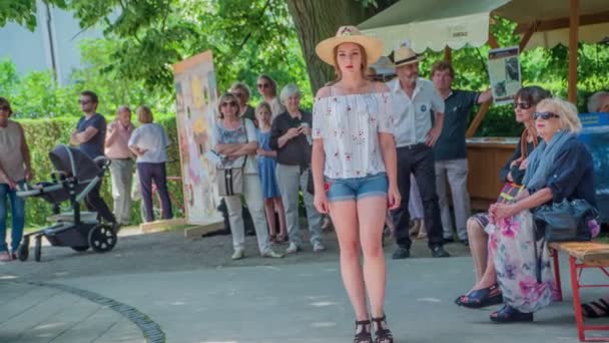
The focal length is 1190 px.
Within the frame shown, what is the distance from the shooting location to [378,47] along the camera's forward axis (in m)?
7.20

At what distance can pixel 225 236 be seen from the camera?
14547 mm

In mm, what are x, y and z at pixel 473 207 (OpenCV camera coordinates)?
(2009, 423, 14180)

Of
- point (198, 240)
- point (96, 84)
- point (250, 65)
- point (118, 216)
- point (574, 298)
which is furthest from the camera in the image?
point (96, 84)

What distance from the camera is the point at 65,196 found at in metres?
13.7

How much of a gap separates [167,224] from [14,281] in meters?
5.01

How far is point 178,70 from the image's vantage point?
612 inches

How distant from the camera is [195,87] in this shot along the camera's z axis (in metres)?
15.0

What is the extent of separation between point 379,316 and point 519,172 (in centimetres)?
178

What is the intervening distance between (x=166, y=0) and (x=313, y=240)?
7141 mm

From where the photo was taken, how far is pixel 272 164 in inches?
526

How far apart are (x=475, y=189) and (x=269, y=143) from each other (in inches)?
122

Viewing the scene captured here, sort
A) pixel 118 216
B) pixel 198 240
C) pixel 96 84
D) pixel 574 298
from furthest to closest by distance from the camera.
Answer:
1. pixel 96 84
2. pixel 118 216
3. pixel 198 240
4. pixel 574 298

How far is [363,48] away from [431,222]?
4146mm

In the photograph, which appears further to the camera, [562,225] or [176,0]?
[176,0]

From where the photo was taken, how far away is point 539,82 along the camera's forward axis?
916 inches

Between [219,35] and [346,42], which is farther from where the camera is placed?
[219,35]

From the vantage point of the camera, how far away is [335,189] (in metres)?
7.07

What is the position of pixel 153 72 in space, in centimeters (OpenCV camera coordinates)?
(-233, -152, 1839)

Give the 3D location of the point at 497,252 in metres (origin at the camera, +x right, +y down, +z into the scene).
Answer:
(1.21, 0.51, 7.47)

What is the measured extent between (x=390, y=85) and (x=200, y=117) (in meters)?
4.24

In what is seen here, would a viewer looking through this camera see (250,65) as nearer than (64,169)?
No

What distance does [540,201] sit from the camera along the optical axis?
730 centimetres
